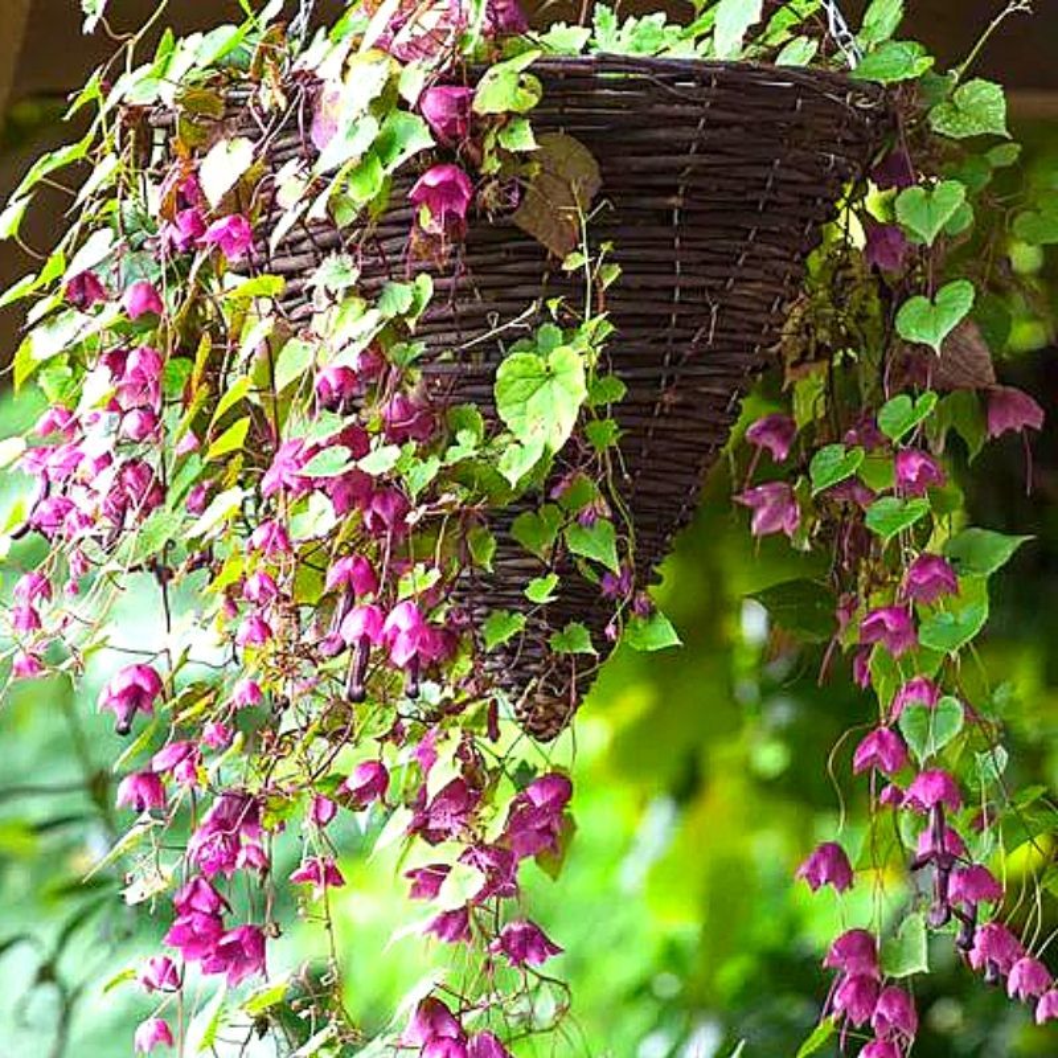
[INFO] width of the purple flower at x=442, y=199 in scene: 0.03 m
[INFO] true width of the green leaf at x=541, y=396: 0.05 m
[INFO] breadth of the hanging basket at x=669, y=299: 0.33 m
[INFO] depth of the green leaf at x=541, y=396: 1.57 m
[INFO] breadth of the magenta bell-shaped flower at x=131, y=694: 0.04 m
